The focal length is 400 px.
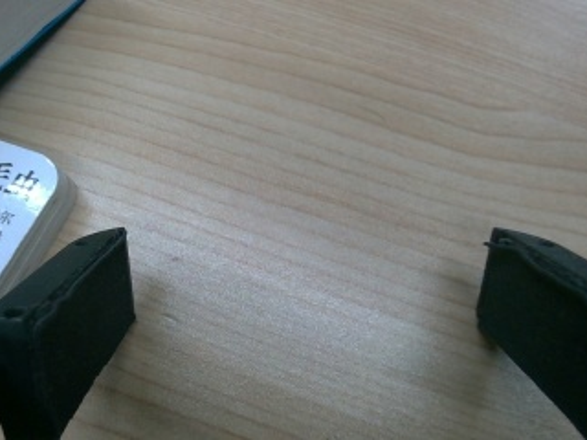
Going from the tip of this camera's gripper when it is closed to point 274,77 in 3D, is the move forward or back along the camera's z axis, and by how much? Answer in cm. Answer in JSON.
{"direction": "forward", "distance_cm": 1.8}

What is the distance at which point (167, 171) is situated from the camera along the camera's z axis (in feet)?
0.377

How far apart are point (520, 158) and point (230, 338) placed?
0.099 metres

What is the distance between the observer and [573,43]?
0.467 feet

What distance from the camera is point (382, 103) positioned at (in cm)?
12.8

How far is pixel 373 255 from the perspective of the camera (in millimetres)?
108

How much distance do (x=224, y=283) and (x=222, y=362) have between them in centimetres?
1.9

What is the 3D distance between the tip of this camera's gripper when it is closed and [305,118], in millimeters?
42

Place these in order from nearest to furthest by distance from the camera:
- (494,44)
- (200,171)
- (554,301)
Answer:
(554,301), (200,171), (494,44)

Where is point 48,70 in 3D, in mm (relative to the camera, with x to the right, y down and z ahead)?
(-82, -50, 128)

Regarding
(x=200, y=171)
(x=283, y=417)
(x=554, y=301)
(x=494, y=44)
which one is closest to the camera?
(x=554, y=301)

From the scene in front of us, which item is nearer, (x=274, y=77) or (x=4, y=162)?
(x=4, y=162)

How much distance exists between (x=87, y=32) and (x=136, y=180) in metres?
0.065

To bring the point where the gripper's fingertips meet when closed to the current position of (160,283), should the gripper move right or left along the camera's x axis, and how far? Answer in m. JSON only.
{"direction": "left", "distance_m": 0.036}

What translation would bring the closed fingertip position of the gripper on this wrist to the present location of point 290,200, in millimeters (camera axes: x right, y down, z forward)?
(-3, -14, 0)

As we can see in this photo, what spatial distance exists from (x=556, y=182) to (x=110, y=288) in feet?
0.401

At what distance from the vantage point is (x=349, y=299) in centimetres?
10.2

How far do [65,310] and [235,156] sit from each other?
69 millimetres

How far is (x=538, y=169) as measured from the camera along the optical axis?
0.397ft

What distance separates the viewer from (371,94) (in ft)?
0.425

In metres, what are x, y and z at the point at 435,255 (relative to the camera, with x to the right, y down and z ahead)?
(0.038, 0.010, 0.109)

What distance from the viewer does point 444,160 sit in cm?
12.1

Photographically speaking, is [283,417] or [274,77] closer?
[283,417]

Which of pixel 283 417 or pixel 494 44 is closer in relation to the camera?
pixel 283 417

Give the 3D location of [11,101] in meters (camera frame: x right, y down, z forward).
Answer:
(-0.091, -0.038, 0.122)

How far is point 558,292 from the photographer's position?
0.226 ft

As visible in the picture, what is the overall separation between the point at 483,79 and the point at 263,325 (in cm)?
10.6
